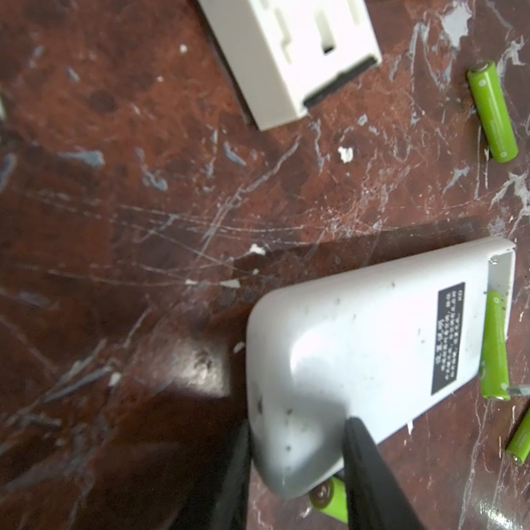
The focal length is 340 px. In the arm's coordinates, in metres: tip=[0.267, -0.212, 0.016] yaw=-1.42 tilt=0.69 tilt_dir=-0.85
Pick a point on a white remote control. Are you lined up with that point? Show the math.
White remote control: pixel (362, 353)
Where the gripper would land, going straight down: (292, 440)
Offset right in the image ≈ 0.017 m
Offset up in the image ≈ 0.024 m
Image right, in the arm's axes = (cos(yaw), sin(yaw)) = (cos(-1.42), sin(-1.42)) = (0.150, -0.989)
Image up, in the arm's axes = (-sin(yaw), cos(yaw)) = (0.989, 0.150)
Move = offset right × image right + offset up × image up = 0.017 × (0.150, -0.989) + 0.024 × (0.989, 0.150) = (0.026, -0.013) m
Target = tip + move = (0.267, -0.212) + (0.026, -0.013) = (0.293, -0.225) m
Distance to move = √(0.026² + (-0.013)²) = 0.029 m
Lined up (within 0.02 m)? 0.029 ≥ 0.02, so no
